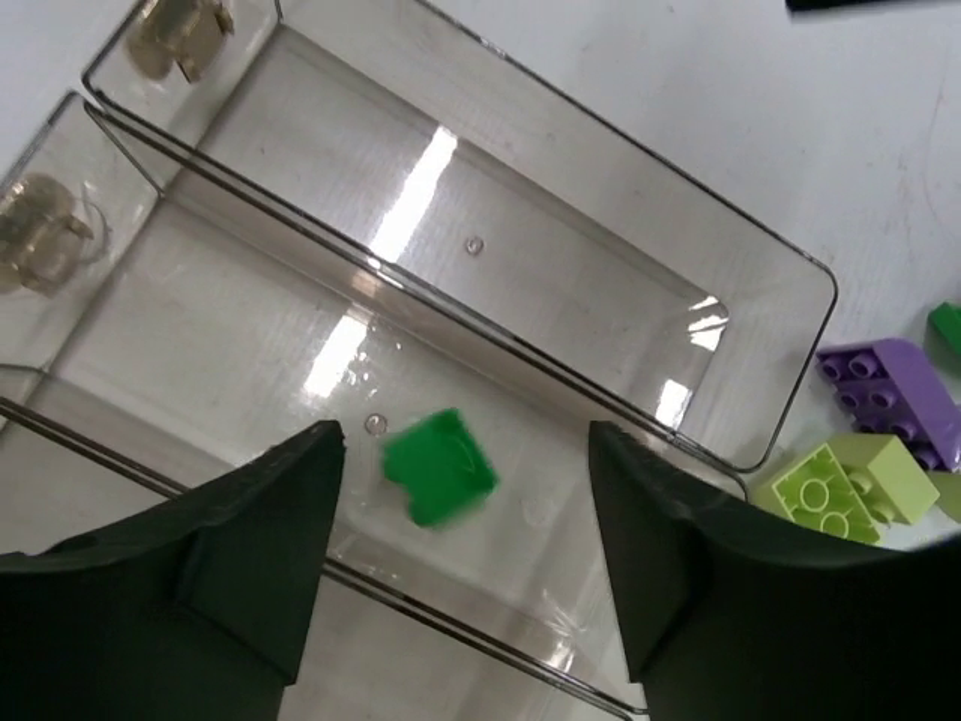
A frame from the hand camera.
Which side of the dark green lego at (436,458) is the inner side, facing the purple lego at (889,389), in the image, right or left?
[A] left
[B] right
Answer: B
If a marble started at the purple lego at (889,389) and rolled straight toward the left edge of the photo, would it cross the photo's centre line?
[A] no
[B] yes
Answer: B
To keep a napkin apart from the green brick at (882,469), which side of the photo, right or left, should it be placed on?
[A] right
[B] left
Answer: B
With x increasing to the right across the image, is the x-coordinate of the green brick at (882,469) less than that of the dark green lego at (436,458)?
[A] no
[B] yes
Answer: A
